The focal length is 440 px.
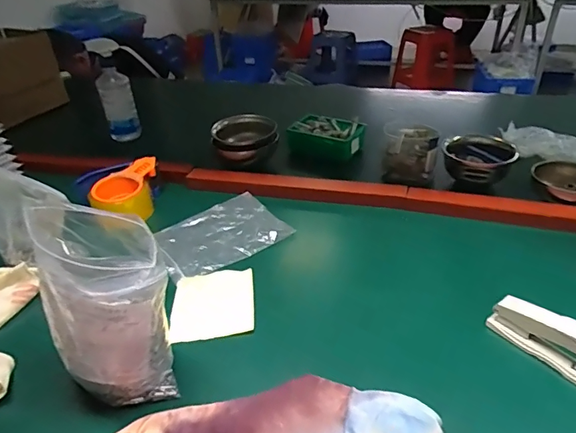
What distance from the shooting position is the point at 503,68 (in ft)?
7.982

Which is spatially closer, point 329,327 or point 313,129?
point 329,327

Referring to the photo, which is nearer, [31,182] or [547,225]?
[31,182]

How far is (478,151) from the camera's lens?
764mm

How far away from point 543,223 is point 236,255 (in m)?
0.457

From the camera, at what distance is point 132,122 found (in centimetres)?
100.2

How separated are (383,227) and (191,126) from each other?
5.073 ft

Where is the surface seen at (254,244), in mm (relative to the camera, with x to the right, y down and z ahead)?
(-49, 42, 663)

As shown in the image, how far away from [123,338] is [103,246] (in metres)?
0.089

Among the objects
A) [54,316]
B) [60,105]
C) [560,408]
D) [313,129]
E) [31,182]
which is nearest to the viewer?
[54,316]

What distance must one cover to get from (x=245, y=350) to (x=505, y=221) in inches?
16.84

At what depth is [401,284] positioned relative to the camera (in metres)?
0.573

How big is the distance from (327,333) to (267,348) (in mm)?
75

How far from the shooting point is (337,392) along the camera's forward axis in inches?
17.45

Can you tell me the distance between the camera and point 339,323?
53.5 centimetres

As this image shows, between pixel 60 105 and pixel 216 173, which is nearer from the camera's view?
pixel 216 173

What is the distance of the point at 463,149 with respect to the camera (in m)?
0.773

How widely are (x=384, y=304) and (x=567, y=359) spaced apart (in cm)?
20.4

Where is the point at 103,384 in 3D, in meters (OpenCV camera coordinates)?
(-0.171, 0.157, 0.415)

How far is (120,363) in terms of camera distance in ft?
1.331

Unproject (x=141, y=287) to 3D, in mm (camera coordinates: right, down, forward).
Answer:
(-129, 63, 394)

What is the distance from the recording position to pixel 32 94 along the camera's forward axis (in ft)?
3.608

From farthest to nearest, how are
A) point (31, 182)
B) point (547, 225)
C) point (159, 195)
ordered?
1. point (159, 195)
2. point (547, 225)
3. point (31, 182)
